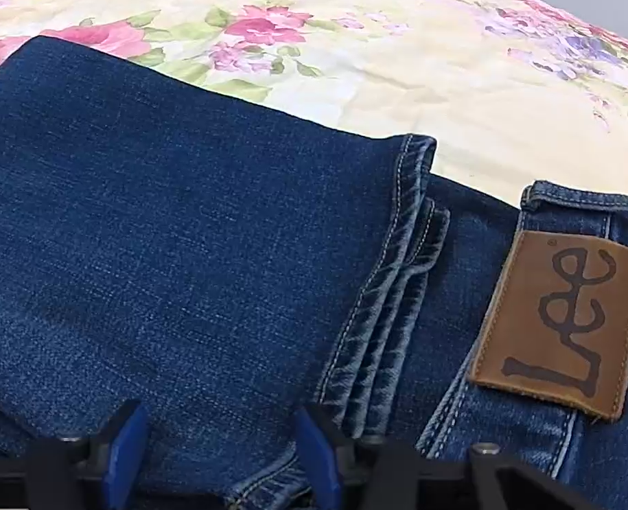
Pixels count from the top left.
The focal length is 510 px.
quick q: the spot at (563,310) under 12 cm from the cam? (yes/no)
No
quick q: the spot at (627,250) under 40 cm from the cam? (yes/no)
Yes
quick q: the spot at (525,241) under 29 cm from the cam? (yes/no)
Yes
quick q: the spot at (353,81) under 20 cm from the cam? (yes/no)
No
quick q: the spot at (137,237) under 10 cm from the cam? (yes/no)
No
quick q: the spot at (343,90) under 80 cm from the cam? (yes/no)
Yes
